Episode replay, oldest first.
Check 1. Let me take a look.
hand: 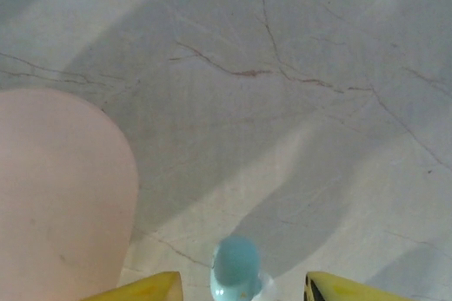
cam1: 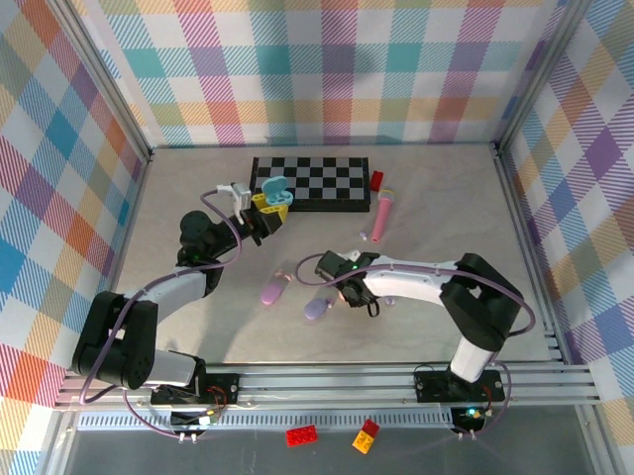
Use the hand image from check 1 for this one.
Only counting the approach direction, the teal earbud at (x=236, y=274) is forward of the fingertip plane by 9mm.
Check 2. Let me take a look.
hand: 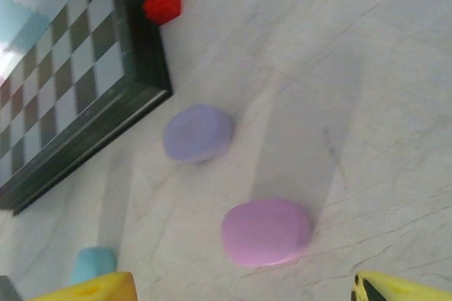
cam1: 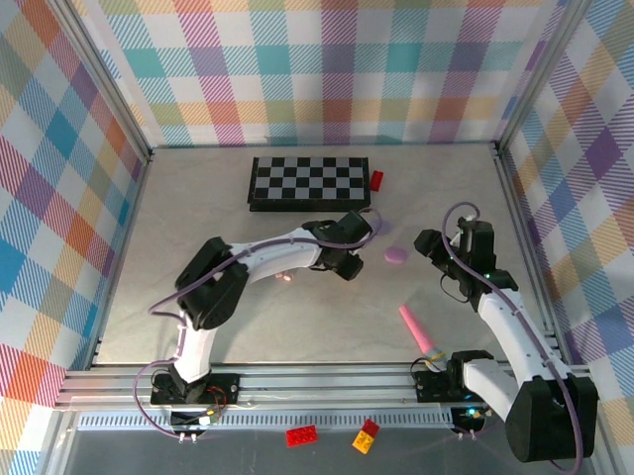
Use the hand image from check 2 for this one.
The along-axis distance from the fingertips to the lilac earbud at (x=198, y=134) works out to 171mm.
